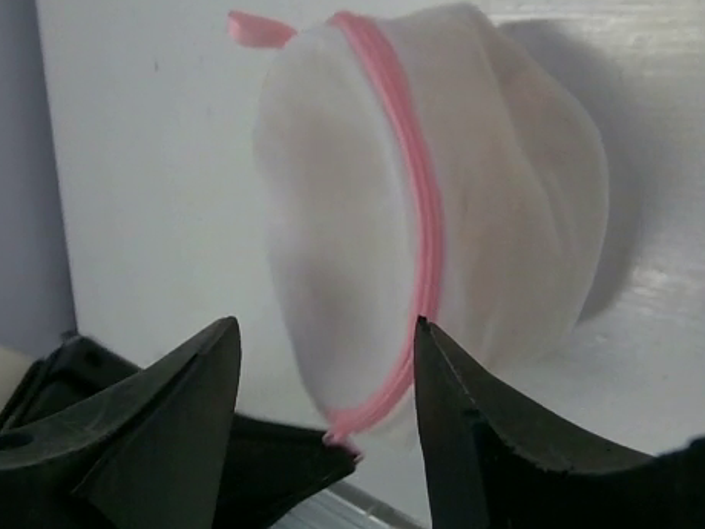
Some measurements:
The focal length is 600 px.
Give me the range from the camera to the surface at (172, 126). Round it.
20 inches
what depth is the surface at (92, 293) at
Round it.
27 inches
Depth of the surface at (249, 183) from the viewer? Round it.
18 inches
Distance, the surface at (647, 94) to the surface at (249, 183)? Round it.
11 inches
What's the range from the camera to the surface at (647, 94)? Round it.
11 inches
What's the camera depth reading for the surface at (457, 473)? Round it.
4 inches
